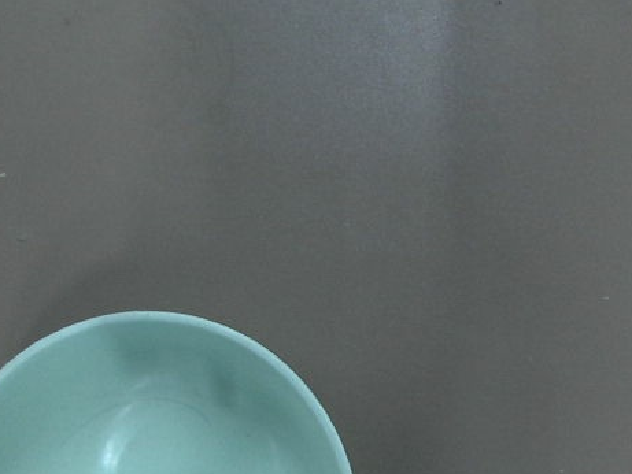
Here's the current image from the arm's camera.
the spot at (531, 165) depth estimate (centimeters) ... 25.9
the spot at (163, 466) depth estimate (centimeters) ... 24.8
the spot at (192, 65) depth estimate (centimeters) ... 27.2
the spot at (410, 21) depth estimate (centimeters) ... 26.9
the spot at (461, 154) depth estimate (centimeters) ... 26.1
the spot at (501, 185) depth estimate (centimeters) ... 25.9
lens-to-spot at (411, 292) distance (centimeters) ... 25.5
